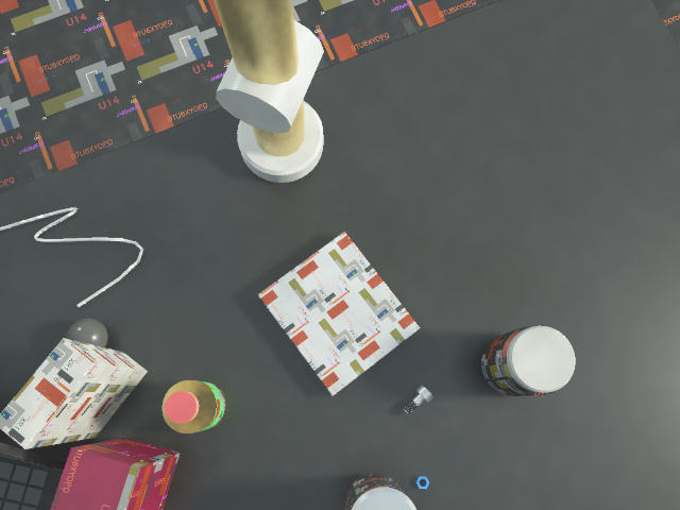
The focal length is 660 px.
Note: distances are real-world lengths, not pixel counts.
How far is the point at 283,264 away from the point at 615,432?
42.6 centimetres

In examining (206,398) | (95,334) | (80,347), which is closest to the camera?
(80,347)

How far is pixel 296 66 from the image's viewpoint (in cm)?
60.7

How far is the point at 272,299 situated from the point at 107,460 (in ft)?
0.82

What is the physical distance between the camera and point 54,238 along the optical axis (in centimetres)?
78.1

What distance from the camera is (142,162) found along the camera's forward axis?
804 millimetres

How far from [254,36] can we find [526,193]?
422 millimetres

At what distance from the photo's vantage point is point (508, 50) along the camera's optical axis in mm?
847

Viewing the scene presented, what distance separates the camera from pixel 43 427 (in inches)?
22.31

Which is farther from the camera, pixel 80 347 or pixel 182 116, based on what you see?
pixel 182 116

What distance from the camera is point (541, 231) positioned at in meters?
0.80

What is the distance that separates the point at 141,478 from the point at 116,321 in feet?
0.74

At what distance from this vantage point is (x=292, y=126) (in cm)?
70.4

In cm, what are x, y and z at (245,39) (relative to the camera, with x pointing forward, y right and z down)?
(52.4, -7.5, -17.1)

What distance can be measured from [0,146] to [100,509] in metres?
1.49

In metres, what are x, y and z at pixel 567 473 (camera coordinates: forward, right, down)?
(0.738, 0.254, 0.244)

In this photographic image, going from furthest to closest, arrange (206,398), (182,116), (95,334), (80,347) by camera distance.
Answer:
1. (182,116)
2. (95,334)
3. (206,398)
4. (80,347)

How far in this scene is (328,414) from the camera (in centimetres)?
74.6

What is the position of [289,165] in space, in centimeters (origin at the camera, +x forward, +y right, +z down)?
(77.1, -5.9, -10.5)

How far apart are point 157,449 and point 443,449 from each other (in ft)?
1.03

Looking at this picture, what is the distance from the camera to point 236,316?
767mm

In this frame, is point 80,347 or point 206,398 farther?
point 206,398

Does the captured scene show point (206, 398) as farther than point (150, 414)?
No
